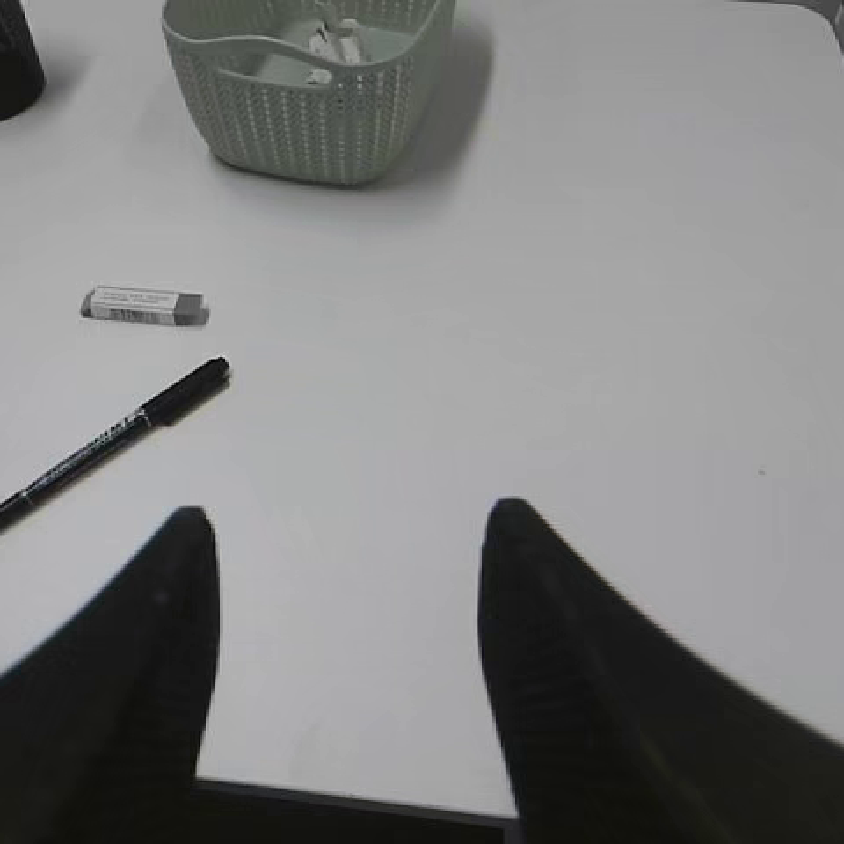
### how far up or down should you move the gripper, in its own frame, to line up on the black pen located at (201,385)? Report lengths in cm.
It's 9.7 cm down in the gripper's frame.

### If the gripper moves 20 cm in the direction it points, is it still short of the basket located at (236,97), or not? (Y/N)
Y

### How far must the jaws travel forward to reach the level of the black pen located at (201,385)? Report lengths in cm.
28.0 cm forward.

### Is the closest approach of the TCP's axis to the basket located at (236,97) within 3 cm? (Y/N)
N

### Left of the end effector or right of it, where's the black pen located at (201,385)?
Should be left.

